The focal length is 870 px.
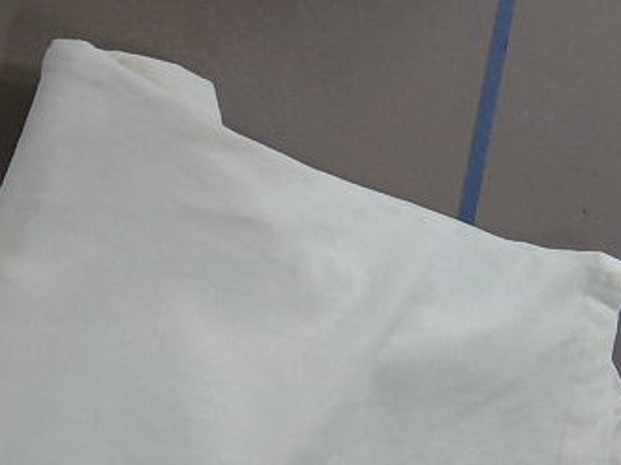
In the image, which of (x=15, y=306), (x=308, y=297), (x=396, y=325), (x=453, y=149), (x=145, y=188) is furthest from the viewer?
(x=453, y=149)

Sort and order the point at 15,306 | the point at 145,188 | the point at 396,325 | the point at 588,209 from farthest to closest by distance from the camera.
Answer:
the point at 588,209 → the point at 396,325 → the point at 145,188 → the point at 15,306

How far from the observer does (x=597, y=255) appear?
16.72 inches

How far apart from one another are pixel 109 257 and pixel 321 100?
0.357ft

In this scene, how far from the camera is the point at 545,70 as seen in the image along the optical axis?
41.8 cm

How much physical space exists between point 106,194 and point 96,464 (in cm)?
8.4

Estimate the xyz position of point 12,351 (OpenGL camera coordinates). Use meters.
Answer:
(-0.088, -0.035, -0.251)

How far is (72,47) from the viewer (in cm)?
27.0

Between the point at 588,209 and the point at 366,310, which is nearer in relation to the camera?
the point at 366,310

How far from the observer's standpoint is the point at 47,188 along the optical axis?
0.262 m

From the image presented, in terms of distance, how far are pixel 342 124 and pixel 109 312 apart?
0.122 meters

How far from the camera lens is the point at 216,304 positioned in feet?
0.973

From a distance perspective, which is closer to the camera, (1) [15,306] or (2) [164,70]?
(1) [15,306]

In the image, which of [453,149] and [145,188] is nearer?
[145,188]

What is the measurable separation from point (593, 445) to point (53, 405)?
0.843 ft

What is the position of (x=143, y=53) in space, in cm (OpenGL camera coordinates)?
(-5.6, 6.1, -29.0)

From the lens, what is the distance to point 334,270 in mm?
330

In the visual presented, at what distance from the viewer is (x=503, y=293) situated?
0.383 m

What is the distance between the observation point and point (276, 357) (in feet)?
1.013

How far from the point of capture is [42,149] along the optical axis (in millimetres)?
261

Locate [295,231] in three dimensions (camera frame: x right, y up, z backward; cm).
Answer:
(-0.6, 0.0, -32.0)

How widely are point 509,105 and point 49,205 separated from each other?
223 mm
